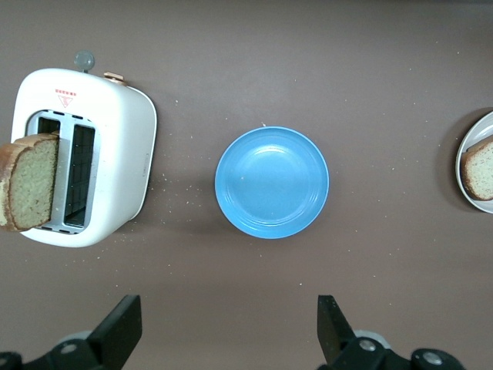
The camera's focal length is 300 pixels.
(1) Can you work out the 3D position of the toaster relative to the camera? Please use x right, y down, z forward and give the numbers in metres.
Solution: -0.172, -0.082, 0.355
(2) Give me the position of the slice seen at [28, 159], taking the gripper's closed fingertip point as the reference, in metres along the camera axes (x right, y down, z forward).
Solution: -0.224, -0.092, 0.150
